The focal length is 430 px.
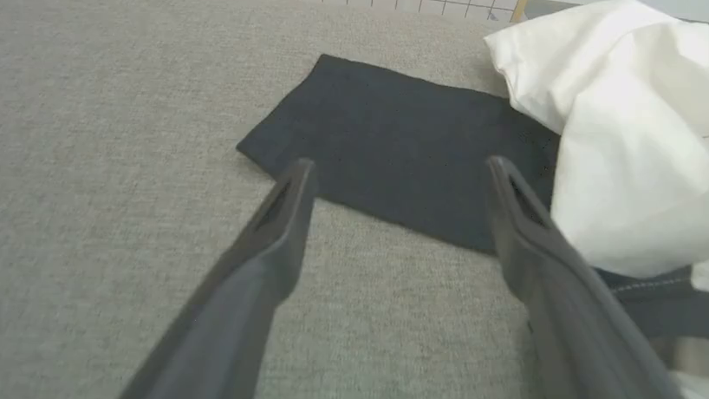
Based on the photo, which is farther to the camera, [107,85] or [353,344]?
[107,85]

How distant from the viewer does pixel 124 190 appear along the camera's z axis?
19.1cm

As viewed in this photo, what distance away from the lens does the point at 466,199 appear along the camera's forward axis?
7.99 inches

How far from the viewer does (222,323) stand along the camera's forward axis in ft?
0.236

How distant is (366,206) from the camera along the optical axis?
19.5 centimetres

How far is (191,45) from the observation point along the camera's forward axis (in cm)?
25.9

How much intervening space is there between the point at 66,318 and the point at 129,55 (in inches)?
6.17

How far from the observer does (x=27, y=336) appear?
156mm

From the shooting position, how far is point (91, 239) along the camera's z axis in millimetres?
177

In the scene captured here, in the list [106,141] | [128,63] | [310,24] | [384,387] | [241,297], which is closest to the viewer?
[241,297]

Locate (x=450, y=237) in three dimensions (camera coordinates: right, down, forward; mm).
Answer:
(42, 16, 188)

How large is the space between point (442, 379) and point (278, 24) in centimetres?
23.6

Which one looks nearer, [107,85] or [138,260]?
[138,260]

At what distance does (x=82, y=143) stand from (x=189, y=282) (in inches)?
3.66

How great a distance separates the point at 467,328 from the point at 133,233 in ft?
0.449

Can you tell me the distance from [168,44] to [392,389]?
228 millimetres

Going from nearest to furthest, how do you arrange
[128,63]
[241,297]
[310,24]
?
1. [241,297]
2. [128,63]
3. [310,24]

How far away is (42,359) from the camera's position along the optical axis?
152 millimetres

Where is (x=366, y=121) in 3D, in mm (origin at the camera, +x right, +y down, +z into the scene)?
(6, -42, 229)

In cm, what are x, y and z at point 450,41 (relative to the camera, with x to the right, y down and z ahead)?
(6.9, -11.5, 29.5)

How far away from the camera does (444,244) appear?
18.9 cm

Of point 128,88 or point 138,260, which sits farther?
point 128,88

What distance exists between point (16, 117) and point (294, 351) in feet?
0.589
